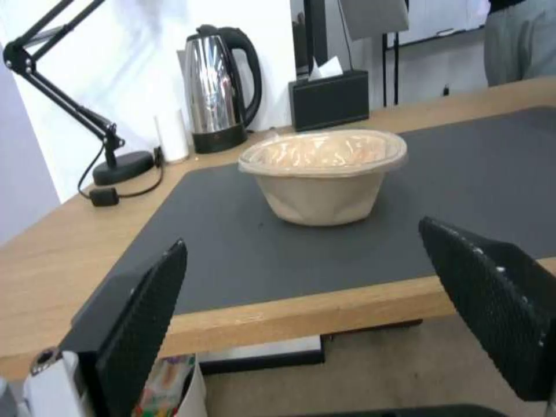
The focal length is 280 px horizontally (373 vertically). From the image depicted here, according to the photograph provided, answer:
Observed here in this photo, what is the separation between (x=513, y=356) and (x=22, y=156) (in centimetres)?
114.6

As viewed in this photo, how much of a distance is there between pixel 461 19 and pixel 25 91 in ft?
9.310

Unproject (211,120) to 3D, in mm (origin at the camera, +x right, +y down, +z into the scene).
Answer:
(-170, -171, 719)

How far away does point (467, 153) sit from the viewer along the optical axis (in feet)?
1.497

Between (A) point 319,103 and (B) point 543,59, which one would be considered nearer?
(A) point 319,103

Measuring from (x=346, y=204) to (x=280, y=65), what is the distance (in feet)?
2.019

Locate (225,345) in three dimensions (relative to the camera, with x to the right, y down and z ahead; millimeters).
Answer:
(-41, 80, 220)

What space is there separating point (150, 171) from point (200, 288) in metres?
0.508

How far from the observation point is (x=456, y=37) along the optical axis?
2.410 meters

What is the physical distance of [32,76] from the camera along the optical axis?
613 millimetres

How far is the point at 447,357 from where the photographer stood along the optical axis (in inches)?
46.10

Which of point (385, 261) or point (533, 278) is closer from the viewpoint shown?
point (533, 278)

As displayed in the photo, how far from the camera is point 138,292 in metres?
0.082

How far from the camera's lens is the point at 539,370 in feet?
0.234

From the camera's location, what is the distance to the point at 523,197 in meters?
0.324

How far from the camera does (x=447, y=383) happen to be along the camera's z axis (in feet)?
3.567

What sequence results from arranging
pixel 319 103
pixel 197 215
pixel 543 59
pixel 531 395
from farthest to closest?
pixel 543 59, pixel 319 103, pixel 197 215, pixel 531 395

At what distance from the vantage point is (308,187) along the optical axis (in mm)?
291

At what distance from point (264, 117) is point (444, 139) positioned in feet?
1.673

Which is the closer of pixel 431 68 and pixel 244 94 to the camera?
pixel 244 94

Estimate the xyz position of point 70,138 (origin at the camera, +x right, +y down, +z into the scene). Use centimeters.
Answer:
(-65.9, -17.0, 88.4)

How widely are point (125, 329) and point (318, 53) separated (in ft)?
3.136

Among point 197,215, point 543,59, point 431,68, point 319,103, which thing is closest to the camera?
point 197,215
